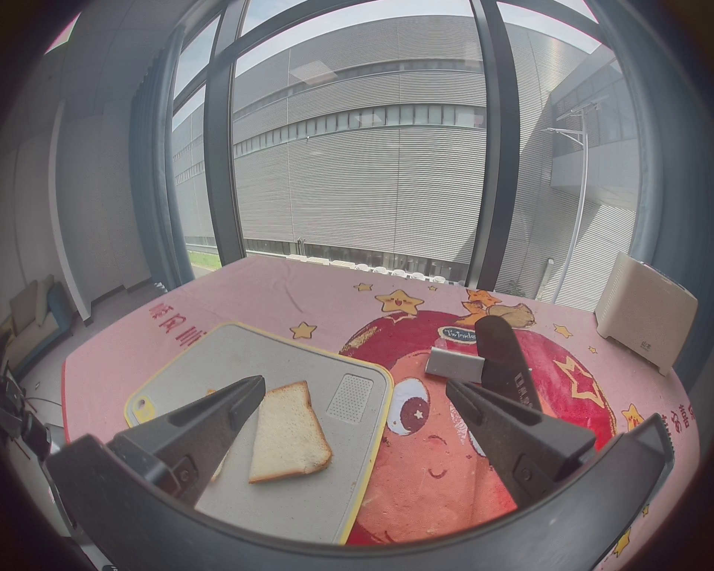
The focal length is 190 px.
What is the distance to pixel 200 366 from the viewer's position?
0.18 metres

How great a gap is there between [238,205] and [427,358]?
4.559 feet

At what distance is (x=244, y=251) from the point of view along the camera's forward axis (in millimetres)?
1260

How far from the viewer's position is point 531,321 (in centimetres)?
26.7

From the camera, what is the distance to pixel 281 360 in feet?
0.68

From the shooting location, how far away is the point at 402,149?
0.65m

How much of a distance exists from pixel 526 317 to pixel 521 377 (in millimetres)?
244

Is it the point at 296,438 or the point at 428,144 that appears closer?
the point at 296,438

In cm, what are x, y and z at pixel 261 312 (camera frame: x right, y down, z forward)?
(-15.6, 4.4, 29.6)

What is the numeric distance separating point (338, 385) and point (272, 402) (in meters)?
0.07

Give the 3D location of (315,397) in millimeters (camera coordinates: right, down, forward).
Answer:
(-39, 106, 166)

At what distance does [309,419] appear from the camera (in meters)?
0.13

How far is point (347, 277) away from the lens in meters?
0.42

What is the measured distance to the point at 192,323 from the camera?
25.7 centimetres

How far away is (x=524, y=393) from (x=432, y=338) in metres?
0.15

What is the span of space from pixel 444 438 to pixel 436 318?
18.4cm

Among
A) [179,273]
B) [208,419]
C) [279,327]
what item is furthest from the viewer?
[179,273]

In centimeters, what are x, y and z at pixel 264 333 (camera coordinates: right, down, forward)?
(-12.7, 6.5, 24.7)

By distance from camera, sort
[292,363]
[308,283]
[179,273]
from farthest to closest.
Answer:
[179,273] → [308,283] → [292,363]

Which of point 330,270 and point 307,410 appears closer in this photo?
point 307,410

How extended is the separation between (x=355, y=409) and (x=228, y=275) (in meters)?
0.44

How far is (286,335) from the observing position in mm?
251
